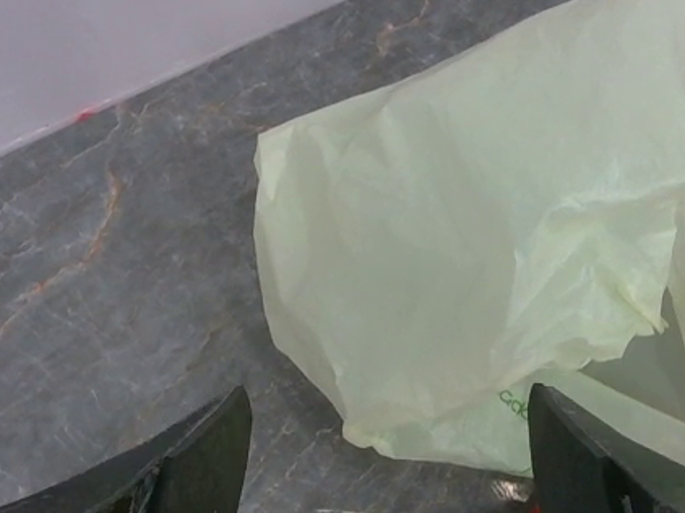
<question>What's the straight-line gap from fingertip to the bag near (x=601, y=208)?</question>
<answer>The bag sits 207 mm from the gripper's fingertips.</answer>
